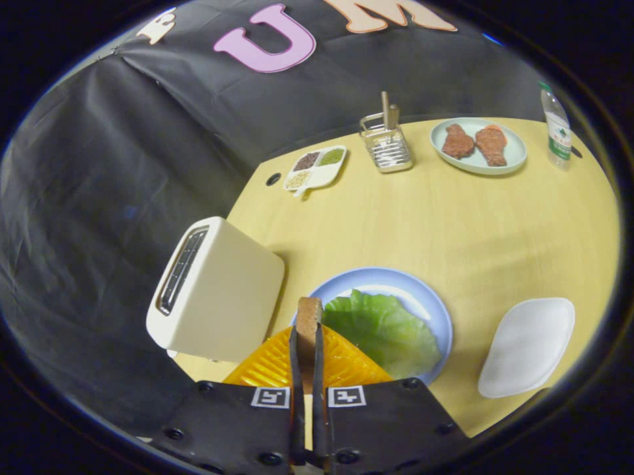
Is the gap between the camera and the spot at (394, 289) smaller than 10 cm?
No

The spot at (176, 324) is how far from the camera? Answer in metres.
Its depth is about 0.191 m.

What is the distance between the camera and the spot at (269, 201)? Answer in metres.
The camera is 0.549 m from the spot at (269, 201).

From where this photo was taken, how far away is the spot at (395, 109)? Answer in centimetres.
It's 23.6 cm away.

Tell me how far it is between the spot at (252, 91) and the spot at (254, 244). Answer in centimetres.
It's about 62.6 cm.

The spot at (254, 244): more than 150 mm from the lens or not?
Yes

